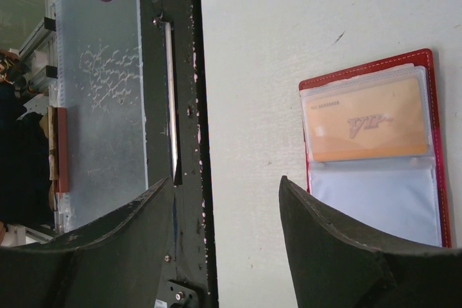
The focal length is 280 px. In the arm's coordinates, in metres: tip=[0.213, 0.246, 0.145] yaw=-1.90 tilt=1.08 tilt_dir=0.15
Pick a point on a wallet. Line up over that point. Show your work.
Wallet: at (374, 198)
Going straight down, the gripper lands at: (319, 173)
Error right in the picture ≈ 0.044 m
Error up in the picture ≈ -0.019 m
Picture right, in the arm's axes = (cos(yaw), sin(yaw)) = (cos(-1.90), sin(-1.90)) = (-0.323, -0.946)
Picture up, in the arm's axes = (-sin(yaw), cos(yaw)) = (0.946, -0.323)
Move = error right × picture right + error up × picture up = 0.044 × (-0.323, -0.946) + (-0.019) × (0.946, -0.323) = (-0.032, -0.035) m
Goal = tip + move = (0.213, 0.246) + (-0.032, -0.035) = (0.181, 0.211) m
Length of the move = √((-0.032)² + (-0.035)²) = 0.047 m
Lined up before the move (within 0.02 m)? 0.047 ≥ 0.02, so no
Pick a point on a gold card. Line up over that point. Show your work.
Gold card: at (368, 122)
Going straight down, the gripper lands at: (319, 173)
Error right in the picture ≈ 0.041 m
Error up in the picture ≈ 0.043 m
Picture right, in the arm's axes = (cos(yaw), sin(yaw)) = (cos(-1.90), sin(-1.90)) = (-0.323, -0.946)
Picture up, in the arm's axes = (-sin(yaw), cos(yaw)) = (0.946, -0.323)
Move = error right × picture right + error up × picture up = 0.041 × (-0.323, -0.946) + 0.043 × (0.946, -0.323) = (0.027, -0.053) m
Goal = tip + move = (0.213, 0.246) + (0.027, -0.053) = (0.240, 0.193) m
Length of the move = √(0.027² + (-0.053)²) = 0.059 m
Lined up before the move (within 0.02 m)? 0.059 ≥ 0.02, so no
